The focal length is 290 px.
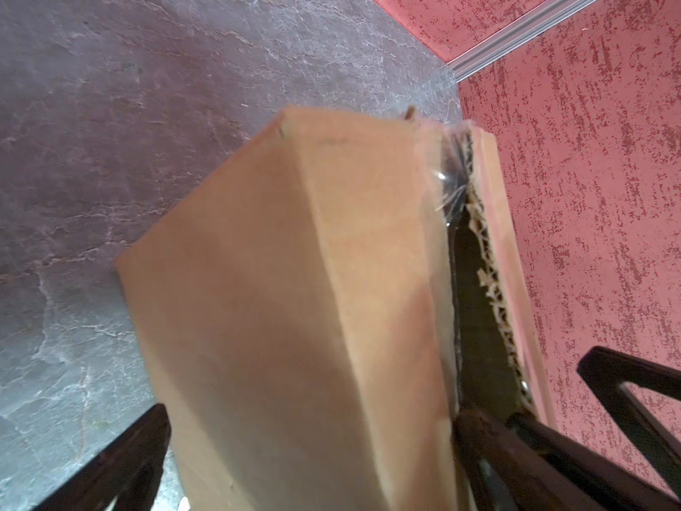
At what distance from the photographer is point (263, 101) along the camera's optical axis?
0.820 feet

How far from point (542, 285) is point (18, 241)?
73.4 centimetres

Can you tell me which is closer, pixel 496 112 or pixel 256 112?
pixel 256 112

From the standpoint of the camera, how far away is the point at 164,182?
180 millimetres

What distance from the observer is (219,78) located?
221 millimetres

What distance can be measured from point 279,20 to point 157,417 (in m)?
0.328

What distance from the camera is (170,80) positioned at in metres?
0.192

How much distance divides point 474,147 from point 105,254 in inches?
7.39

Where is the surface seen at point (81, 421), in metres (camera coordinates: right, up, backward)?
(-0.134, -0.080, -0.136)

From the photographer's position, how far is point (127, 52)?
0.173 m

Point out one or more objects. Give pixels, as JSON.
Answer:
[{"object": "box", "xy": [282, 288]}]

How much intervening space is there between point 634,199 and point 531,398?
0.604m

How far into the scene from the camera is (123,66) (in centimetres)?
17.1

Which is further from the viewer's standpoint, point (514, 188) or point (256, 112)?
point (514, 188)

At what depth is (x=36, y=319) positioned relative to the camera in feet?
0.419

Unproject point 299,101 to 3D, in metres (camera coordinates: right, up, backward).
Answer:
(-0.043, 0.144, -0.284)

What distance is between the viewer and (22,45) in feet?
0.446
